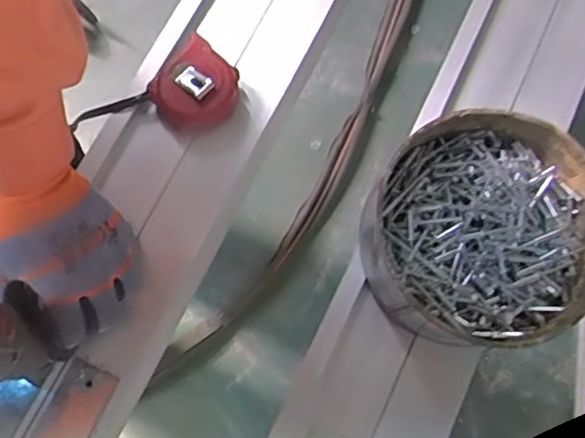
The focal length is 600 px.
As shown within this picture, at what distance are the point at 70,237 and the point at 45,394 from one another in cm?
13.0

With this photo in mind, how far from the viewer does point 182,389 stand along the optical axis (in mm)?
1034

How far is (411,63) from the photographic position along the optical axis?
114.8 centimetres

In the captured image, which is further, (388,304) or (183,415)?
(183,415)

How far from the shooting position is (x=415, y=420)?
0.46 m

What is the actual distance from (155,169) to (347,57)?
79.1 centimetres

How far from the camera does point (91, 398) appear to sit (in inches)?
17.93

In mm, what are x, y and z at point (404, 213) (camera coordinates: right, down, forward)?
(82, -4, 443)

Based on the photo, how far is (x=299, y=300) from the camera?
1060 millimetres

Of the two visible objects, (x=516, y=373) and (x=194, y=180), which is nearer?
(x=194, y=180)

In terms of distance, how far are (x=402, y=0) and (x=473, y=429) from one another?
0.83 metres

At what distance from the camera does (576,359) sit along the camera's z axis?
3.482ft

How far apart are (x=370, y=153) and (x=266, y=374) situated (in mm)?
448

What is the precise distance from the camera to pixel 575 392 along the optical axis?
1057 mm

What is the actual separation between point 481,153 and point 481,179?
0.02m

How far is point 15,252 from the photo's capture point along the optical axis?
0.41 m

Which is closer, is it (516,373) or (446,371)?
(446,371)

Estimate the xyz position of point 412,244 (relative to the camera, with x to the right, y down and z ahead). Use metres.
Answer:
(0.088, 0.018, 0.441)

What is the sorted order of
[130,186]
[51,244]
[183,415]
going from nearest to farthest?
1. [51,244]
2. [130,186]
3. [183,415]

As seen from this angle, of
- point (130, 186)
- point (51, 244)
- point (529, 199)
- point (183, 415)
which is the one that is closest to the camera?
point (51, 244)

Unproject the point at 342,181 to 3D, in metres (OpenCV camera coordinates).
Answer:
(0.095, -0.072, 1.146)

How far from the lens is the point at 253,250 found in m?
1.10

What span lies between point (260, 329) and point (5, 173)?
2.322ft
